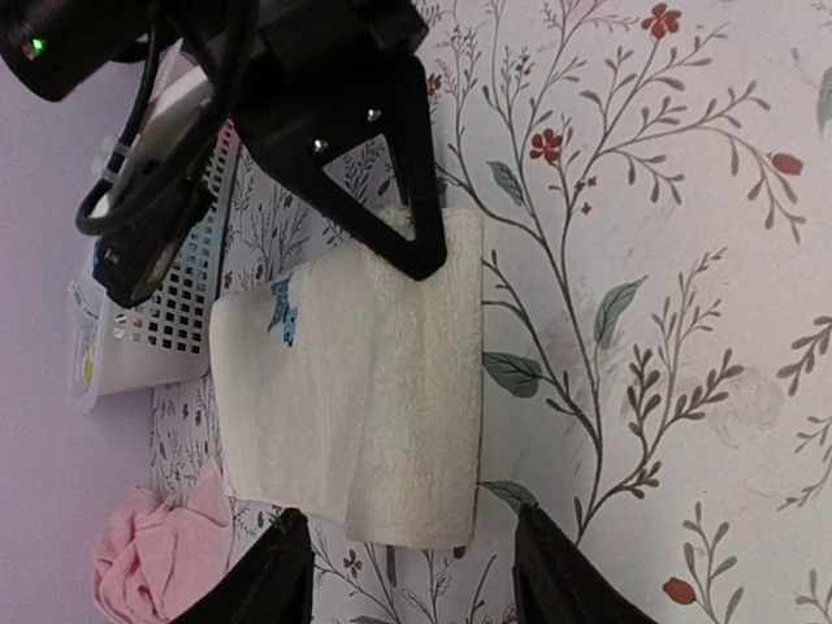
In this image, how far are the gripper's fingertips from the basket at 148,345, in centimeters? 27.4 cm
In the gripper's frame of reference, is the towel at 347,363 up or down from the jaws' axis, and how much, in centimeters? 2.5 cm down
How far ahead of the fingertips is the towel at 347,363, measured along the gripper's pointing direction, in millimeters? 110 mm
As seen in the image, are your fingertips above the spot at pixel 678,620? yes
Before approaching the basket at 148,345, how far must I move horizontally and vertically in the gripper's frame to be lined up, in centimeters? 19.4 cm left, then 6.2 cm down
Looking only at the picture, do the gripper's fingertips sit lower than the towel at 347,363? yes
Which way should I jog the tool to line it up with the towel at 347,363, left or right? left
